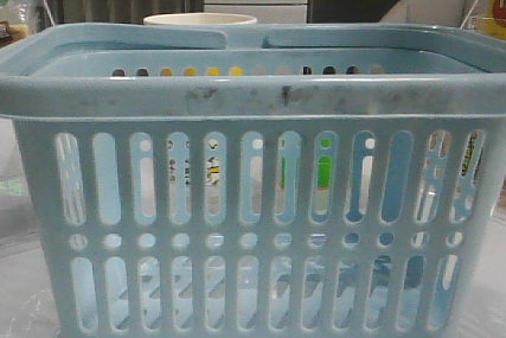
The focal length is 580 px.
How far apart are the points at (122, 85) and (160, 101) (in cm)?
1.8
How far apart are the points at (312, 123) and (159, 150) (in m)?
0.079
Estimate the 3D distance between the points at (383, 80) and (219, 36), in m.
0.234
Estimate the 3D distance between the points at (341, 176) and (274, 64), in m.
0.198
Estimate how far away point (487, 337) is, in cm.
39.2
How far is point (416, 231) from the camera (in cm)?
32.4
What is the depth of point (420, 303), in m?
0.347
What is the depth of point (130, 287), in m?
0.340
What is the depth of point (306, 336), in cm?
35.4
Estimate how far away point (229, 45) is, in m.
0.476
